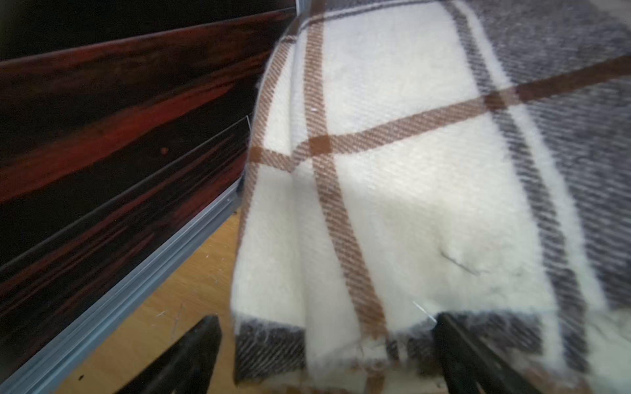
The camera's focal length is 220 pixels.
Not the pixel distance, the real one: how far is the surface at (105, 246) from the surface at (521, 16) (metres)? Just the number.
0.348
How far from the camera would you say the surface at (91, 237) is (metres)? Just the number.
0.210
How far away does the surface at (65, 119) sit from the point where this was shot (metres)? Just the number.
0.173
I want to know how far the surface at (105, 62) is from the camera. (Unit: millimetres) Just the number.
186
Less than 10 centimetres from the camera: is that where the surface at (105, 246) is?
No.
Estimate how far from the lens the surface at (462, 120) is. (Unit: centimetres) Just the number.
8.5
